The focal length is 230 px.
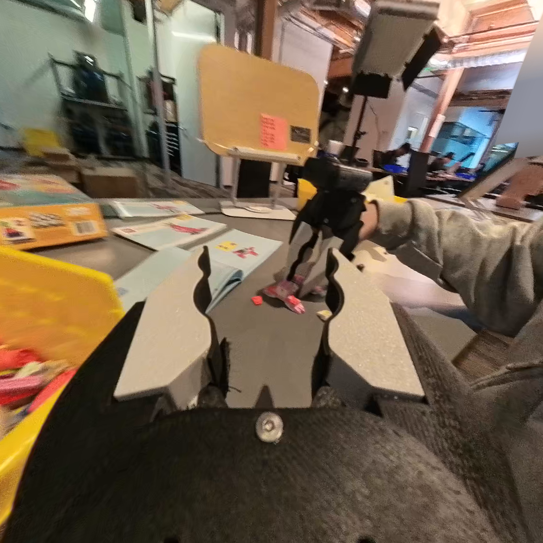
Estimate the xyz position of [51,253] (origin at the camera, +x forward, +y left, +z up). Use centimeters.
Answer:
(34.8, 33.6, 2.7)

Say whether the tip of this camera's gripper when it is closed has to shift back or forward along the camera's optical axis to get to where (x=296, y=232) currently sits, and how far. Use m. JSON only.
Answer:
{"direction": "forward", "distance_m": 0.186}

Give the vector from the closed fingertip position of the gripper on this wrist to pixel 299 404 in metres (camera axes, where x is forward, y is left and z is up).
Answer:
(0.047, -0.024, -0.131)

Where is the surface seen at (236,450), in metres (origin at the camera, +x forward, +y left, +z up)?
(0.047, 0.007, -0.037)

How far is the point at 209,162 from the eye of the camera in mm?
4296

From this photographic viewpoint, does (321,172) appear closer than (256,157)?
Yes

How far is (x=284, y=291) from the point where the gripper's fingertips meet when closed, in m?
0.167

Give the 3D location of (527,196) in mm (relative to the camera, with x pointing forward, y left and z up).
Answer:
(1839, -2069, 608)

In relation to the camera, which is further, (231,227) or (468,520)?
(231,227)

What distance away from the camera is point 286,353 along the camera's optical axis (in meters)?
0.244

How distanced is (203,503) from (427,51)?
1.200 m

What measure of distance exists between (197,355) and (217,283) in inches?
9.46

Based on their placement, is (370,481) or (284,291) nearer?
(370,481)

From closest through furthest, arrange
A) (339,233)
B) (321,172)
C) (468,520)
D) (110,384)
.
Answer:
(468,520) < (110,384) < (321,172) < (339,233)

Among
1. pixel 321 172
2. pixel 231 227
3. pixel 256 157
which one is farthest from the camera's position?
pixel 256 157

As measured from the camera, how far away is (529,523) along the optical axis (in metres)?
0.123

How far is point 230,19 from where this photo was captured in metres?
3.303

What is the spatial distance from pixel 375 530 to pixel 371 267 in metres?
0.478

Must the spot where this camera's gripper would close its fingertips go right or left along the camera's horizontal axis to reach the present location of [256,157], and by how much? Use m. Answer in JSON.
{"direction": "left", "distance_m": 0.040}

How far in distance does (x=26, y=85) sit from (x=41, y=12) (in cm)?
128.0

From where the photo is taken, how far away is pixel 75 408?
0.186 feet

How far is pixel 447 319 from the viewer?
34.4 centimetres

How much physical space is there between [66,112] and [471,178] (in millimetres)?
8652

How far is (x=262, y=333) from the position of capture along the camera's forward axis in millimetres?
267

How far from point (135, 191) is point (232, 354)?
2.963m

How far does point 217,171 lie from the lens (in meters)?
4.285

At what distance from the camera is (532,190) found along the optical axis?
1.584 meters
